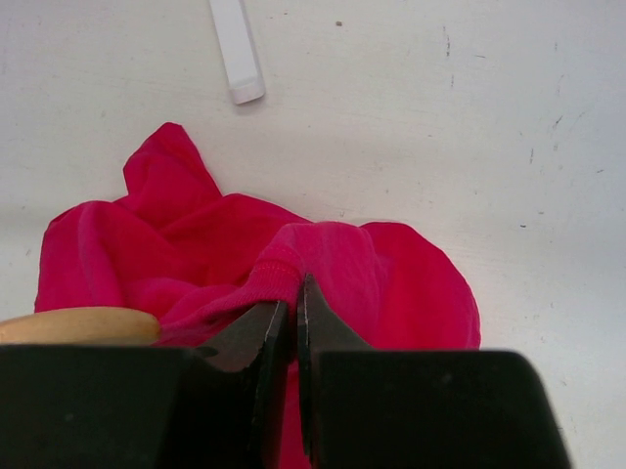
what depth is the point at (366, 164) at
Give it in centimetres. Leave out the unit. 36.2
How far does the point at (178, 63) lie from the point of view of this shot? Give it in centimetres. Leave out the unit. 38.4
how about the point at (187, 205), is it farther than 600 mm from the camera no
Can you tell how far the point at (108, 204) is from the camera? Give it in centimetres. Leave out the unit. 31.0
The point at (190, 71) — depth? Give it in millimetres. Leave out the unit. 382
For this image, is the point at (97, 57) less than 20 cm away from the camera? no
